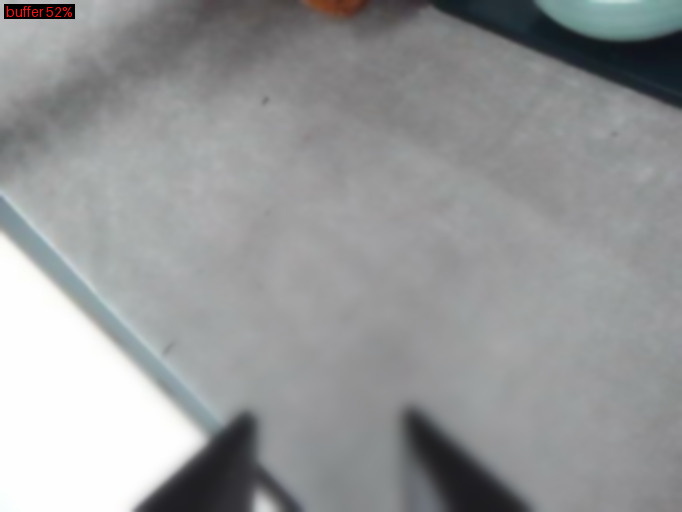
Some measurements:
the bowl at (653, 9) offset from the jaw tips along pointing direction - 203 mm
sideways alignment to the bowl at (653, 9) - right 136 mm
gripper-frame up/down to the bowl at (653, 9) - up 67 mm
